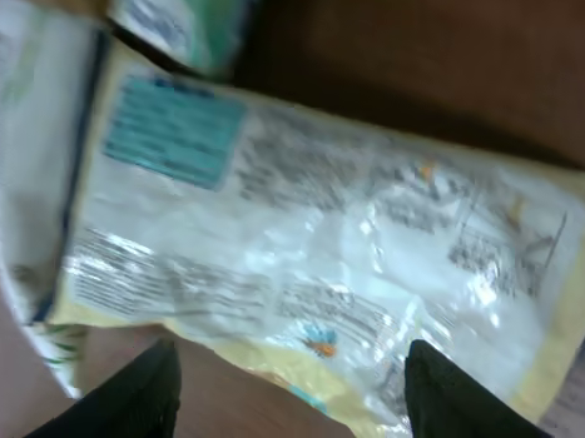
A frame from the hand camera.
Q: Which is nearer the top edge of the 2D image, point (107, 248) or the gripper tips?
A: point (107, 248)
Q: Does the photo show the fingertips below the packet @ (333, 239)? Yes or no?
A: yes
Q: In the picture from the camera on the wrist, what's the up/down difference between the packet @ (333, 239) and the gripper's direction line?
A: up by 0.5 cm
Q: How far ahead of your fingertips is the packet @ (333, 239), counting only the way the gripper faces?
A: 5.1 cm
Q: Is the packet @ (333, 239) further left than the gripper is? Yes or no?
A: no
